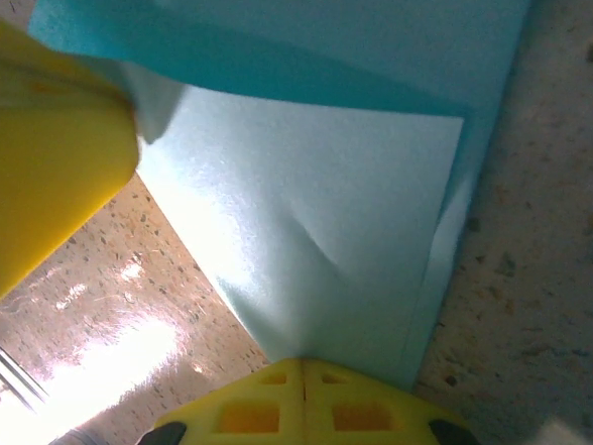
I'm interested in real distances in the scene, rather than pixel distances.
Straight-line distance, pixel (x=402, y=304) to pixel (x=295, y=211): 26 mm.
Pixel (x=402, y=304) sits 70 mm from the camera.
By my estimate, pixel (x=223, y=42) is 70 mm from the camera.
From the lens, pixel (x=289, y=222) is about 76 mm away.
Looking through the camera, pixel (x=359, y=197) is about 66 mm away.
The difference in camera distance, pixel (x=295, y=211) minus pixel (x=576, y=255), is 22 mm.
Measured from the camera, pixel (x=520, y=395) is 64 mm away.
